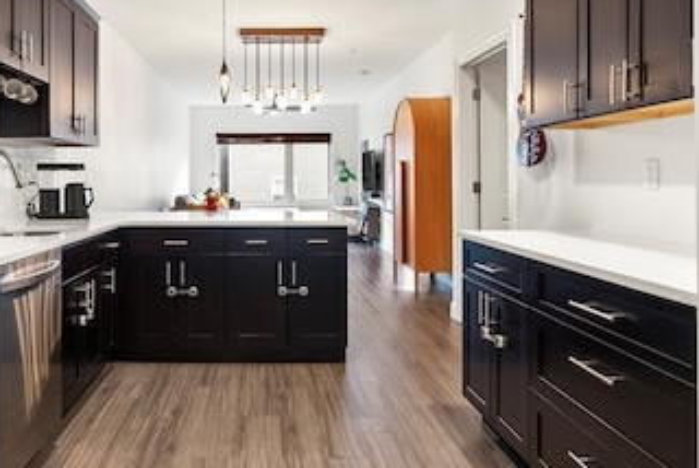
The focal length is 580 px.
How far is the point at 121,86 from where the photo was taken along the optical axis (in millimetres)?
5715

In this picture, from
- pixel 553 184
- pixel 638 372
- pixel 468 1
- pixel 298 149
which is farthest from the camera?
pixel 298 149

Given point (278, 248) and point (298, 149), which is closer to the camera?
point (278, 248)

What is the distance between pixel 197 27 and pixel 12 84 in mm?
2642

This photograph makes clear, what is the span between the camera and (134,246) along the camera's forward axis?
12.0 feet

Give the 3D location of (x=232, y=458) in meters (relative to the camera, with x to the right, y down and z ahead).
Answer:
(-0.52, 0.95, 2.52)

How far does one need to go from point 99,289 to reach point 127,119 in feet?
11.0

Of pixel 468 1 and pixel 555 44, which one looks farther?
pixel 468 1

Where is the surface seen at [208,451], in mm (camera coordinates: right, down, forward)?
(-635, 942, 2566)

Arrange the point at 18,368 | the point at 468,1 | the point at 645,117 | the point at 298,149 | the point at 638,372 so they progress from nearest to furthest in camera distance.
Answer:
the point at 638,372
the point at 18,368
the point at 645,117
the point at 468,1
the point at 298,149

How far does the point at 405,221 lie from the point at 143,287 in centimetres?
369

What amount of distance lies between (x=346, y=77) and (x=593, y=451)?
281 inches

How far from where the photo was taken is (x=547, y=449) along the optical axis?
7.59 feet

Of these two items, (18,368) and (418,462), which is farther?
(418,462)

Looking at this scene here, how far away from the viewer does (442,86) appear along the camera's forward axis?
21.6 ft

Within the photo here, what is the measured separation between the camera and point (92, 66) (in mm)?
4227

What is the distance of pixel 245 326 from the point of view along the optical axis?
379 centimetres

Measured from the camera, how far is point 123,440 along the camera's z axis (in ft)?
8.56

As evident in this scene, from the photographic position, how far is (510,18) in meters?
3.82

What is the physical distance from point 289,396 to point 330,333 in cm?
70

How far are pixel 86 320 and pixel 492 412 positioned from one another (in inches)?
79.3

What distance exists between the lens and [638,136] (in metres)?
2.75

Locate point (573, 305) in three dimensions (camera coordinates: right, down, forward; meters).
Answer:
(0.70, 0.22, 2.06)
